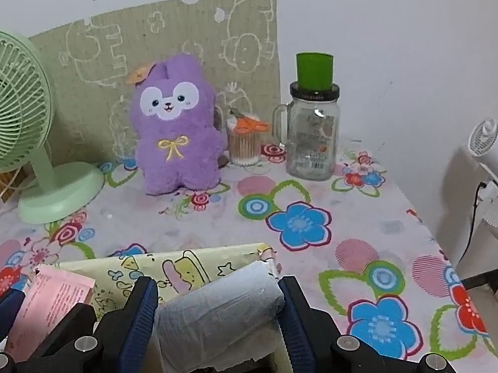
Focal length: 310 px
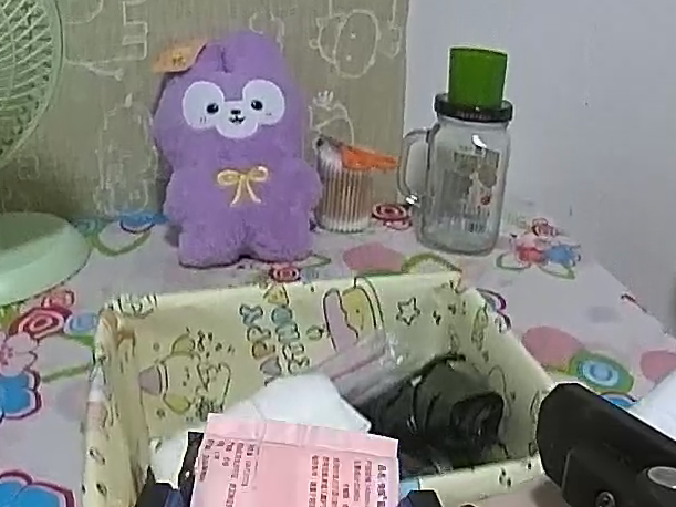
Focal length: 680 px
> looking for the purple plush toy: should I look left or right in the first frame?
left
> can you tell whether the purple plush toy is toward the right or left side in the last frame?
left
